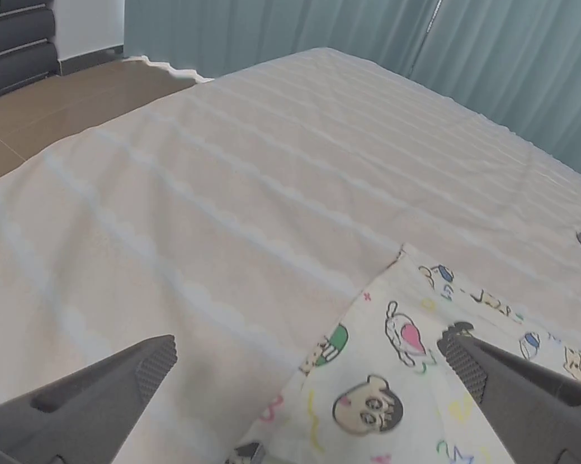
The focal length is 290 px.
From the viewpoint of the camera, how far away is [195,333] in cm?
18.5

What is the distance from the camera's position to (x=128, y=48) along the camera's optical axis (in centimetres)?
149.4

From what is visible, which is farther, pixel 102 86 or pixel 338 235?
pixel 102 86

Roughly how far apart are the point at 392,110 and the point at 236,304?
0.557 meters

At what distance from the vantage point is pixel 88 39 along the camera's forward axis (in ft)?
4.046

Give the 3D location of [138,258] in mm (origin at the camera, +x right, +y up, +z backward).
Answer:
(-117, -22, -211)

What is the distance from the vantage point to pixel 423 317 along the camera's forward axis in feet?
0.756

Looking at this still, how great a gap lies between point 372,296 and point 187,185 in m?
0.203

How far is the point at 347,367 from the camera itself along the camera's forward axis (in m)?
0.191

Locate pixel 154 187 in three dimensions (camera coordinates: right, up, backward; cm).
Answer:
(-13.2, 4.1, -26.6)

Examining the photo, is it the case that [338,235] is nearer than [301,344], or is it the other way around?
[301,344]

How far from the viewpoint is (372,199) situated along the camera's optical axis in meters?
0.332

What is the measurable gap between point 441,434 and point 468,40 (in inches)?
50.64

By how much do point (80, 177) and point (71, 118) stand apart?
115.2 centimetres

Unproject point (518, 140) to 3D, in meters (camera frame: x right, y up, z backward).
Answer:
(0.745, 0.283, -0.750)

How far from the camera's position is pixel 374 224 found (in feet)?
0.987

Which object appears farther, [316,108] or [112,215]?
[316,108]

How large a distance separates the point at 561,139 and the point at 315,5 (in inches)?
50.15

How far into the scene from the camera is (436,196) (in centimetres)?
37.0

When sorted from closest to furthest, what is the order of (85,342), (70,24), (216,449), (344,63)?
(216,449) → (85,342) → (344,63) → (70,24)

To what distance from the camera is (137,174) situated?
27.3 centimetres

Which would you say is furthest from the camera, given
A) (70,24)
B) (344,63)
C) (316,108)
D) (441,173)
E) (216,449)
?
(70,24)

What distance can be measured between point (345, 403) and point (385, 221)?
19.6 cm
